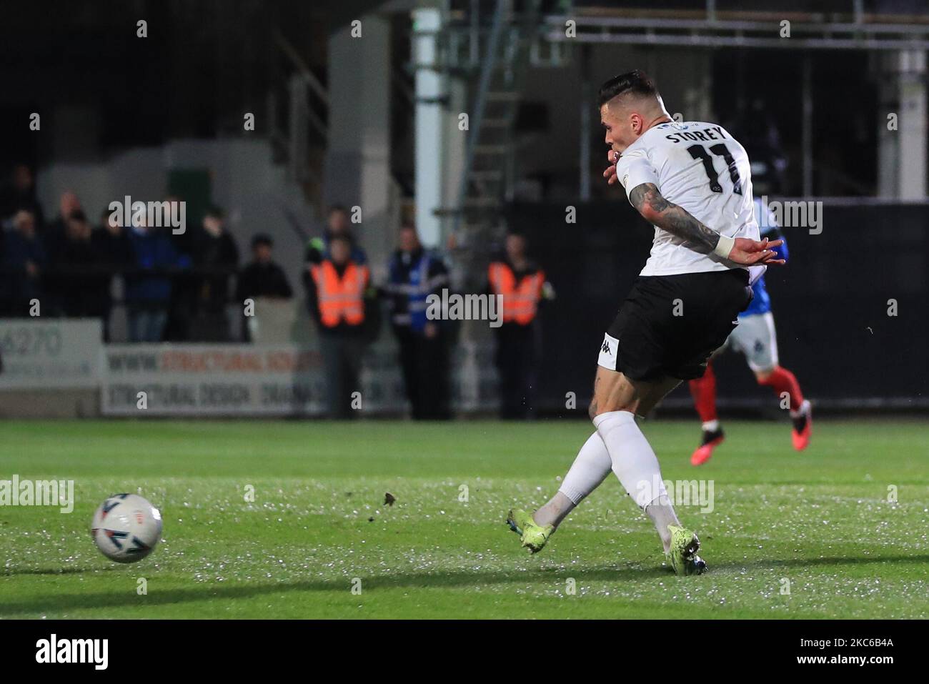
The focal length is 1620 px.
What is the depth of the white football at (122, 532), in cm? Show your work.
Edges: (91, 528), (162, 528)
Physical size ~ 30.5 cm
Apparent size = 162 - 91 = 71 px
Distance from the camera = focal length * physical size / apparent size = 1620 * 30.5 / 71 = 695.9 cm
